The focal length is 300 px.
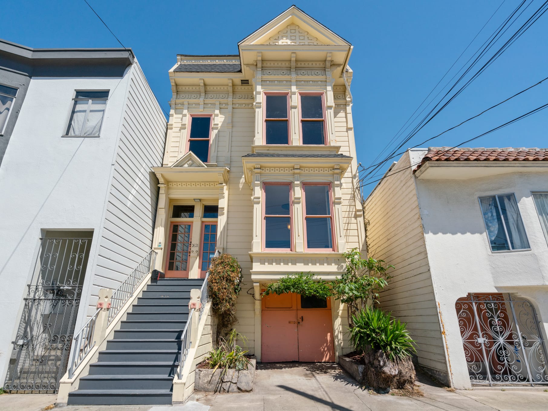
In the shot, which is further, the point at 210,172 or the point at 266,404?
the point at 210,172

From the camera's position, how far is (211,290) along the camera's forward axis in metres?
7.88

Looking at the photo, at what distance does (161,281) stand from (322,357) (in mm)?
5368

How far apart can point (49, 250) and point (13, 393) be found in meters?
2.95

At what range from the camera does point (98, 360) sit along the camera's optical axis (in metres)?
6.17

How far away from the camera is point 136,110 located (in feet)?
29.2

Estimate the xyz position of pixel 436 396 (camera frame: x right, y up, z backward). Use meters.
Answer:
(3.33, -3.91, -6.16)

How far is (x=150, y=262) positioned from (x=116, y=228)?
7.38 ft

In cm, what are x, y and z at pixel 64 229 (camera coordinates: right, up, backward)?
(-504, -59, -707)

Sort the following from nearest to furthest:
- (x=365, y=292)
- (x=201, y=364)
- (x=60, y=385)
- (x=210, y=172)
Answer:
(x=60, y=385) → (x=201, y=364) → (x=365, y=292) → (x=210, y=172)

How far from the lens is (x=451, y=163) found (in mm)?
7759

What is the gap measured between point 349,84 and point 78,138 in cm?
942

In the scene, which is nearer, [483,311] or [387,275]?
[483,311]

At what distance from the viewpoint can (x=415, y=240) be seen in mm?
8248

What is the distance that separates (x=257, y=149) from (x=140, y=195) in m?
3.96

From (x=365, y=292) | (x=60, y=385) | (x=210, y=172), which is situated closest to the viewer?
(x=60, y=385)

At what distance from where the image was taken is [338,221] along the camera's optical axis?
29.3 ft

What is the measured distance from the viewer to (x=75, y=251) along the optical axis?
773 centimetres

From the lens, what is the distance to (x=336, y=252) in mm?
8528

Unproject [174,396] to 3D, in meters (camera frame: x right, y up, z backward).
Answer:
(-1.80, -3.44, -5.33)

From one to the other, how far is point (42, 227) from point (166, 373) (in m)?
4.50

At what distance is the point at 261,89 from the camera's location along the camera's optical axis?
10.6 m
